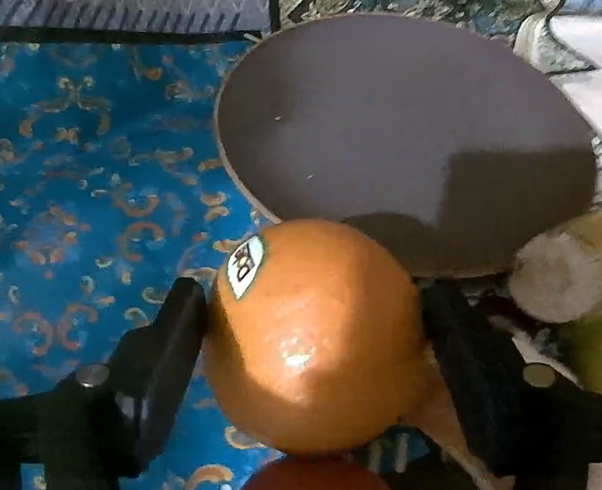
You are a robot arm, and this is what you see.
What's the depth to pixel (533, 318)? 14.5 cm
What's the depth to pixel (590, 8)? 29.7 cm
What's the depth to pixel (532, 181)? 20.0 cm
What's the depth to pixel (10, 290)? 16.6 cm
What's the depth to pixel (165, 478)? 13.2 cm
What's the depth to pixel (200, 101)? 25.1 cm
